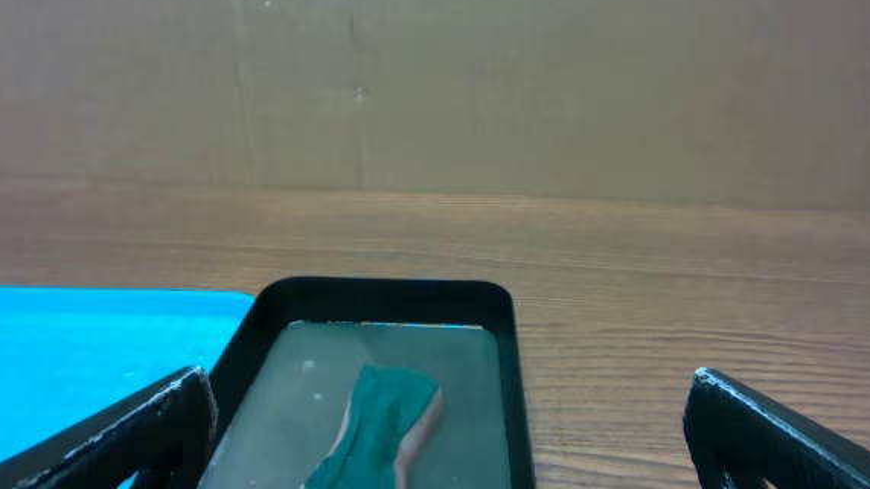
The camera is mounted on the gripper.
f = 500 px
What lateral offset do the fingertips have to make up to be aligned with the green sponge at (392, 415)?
Left by 3.1 centimetres.

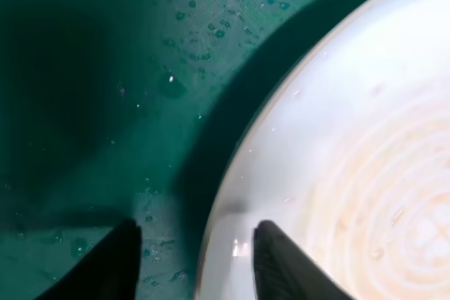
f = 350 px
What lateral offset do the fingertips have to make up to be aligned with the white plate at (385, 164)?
Right by 6.2 centimetres.

